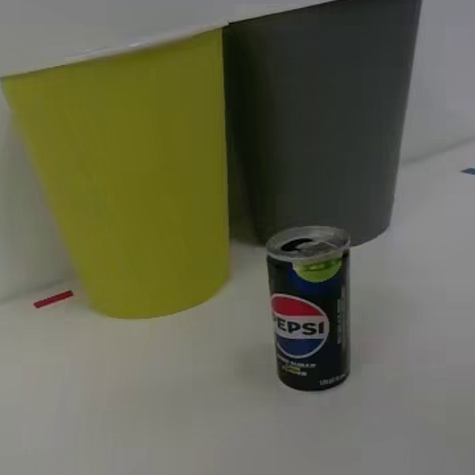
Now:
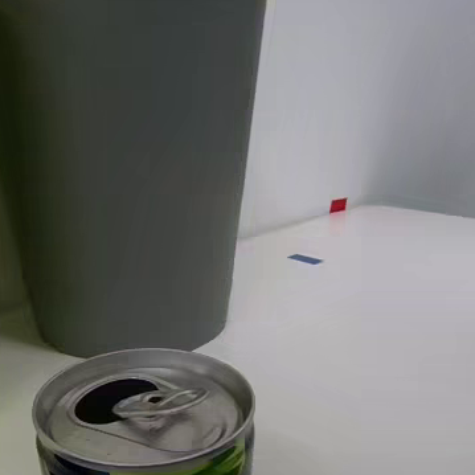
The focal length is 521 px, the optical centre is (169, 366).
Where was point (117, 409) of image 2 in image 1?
[296, 247]
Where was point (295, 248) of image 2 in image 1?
[468, 162]
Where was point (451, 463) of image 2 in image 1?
out of view
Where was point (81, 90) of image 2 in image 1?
[290, 82]
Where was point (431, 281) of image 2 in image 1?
out of view
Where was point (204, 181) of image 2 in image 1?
[370, 128]
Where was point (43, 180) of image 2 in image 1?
[264, 137]
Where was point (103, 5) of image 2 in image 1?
[305, 32]
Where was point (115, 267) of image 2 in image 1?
[308, 190]
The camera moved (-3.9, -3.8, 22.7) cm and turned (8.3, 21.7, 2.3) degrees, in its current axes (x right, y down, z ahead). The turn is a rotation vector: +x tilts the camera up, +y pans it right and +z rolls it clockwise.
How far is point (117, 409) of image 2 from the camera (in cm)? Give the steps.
Same point in image 1: (296, 247)
Lens distortion: small
Without the rotation = (296, 247) rotated by (-8.3, -21.7, -2.3) degrees = (92, 326)
Parallax in y = 326 - 409 = -83 px
Pixels from centre = 326 - 366 = -40 px
Depth = (focal length * move down - pixels from centre * move ahead) / parallax = (521 * (-3.8) - (-40) * 22.7) / (-83) = (-1979.8 - (-908)) / (-83) = -1071.8 / (-83) = 12.9 cm
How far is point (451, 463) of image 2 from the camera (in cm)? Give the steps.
Same point in image 1: out of view, so can't triangulate
Depth by eye: about 26.0 cm
